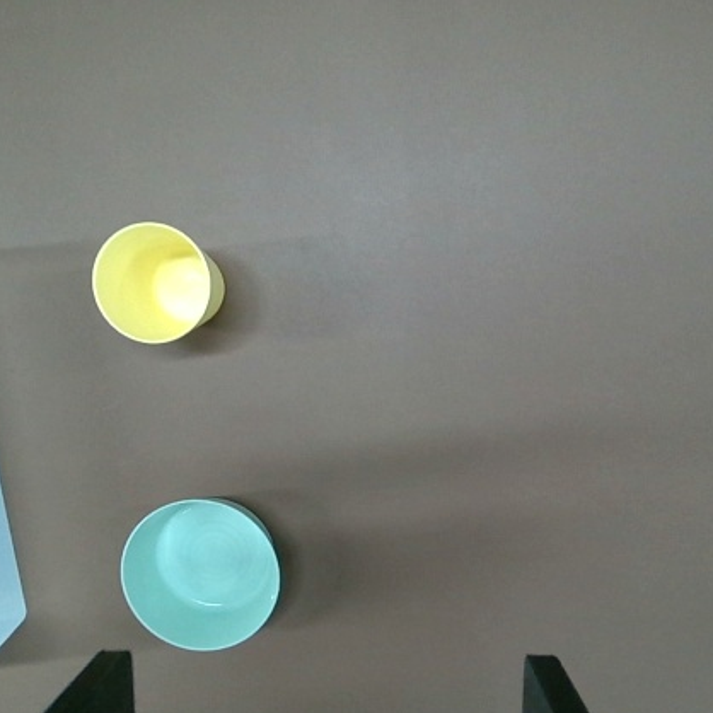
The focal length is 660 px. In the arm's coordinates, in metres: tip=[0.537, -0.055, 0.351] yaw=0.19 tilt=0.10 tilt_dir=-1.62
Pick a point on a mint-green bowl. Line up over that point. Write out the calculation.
Mint-green bowl: pixel (200, 560)
Spot straight below the gripper: (371, 412)
Gap right in the image ≈ -0.140 m
Gap up in the image ≈ -0.121 m
Image right, in the arm's axes = (cos(yaw), sin(yaw)) = (cos(0.19), sin(0.19)) = (0.982, 0.189)
Image up, in the arm's axes = (-sin(yaw), cos(yaw)) = (-0.189, 0.982)
Move = gap right · image right + gap up · image up = -0.140 · (0.982, 0.189) + (-0.121) · (-0.189, 0.982) = (-0.115, -0.145) m
Goal = tip + move = (0.537, -0.055) + (-0.115, -0.145) = (0.422, -0.200) m
Length of the move = √((-0.115)² + (-0.145)²) = 0.185 m
Already lined up (within 0.02 m)? 0.185 ≥ 0.02, so no
